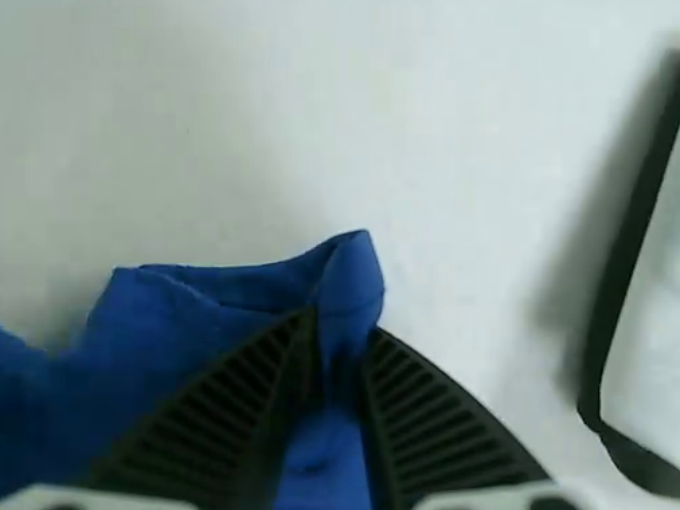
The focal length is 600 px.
Euclidean the surface at column 430, row 270–the surface at column 294, row 82: 8.3 cm
the surface at column 647, row 120 z distance from camera: 21.0 cm
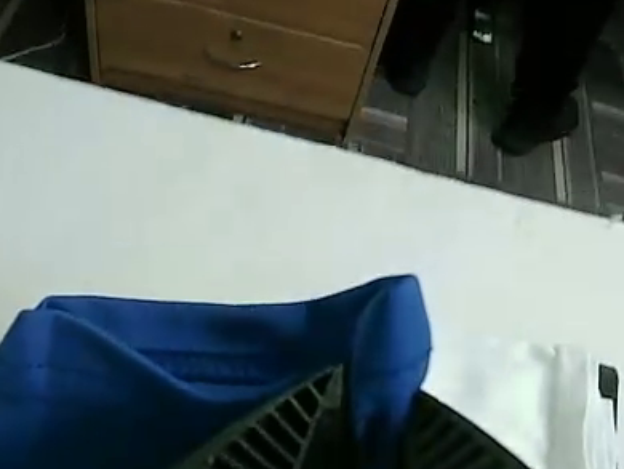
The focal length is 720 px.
Euclidean the surface at column 341, row 224–the surface at column 202, row 269: 9.6 cm
the surface at column 202, row 269 z distance from camera: 44.0 cm
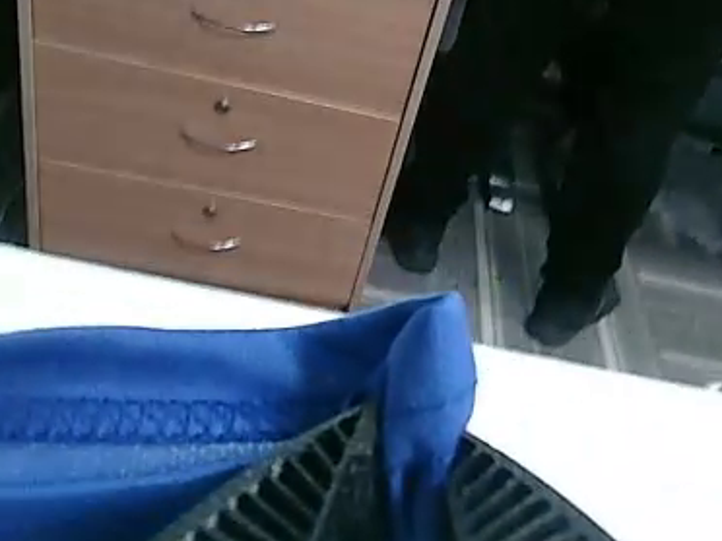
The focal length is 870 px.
Euclidean the surface at column 499, row 477–the surface at column 455, row 88: 138.6 cm
the surface at column 521, row 6 z distance from camera: 133.5 cm
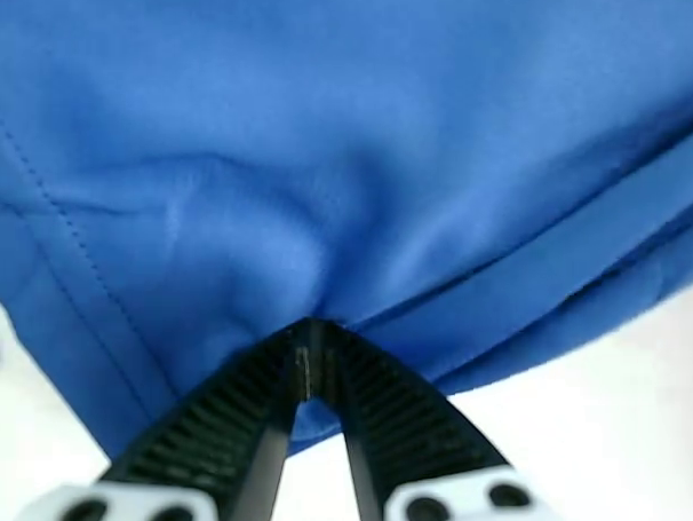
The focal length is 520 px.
Euclidean the surface at column 22, row 108–the surface at column 687, row 405: 16.1 cm
the surface at column 560, row 68 z distance from camera: 10.5 cm
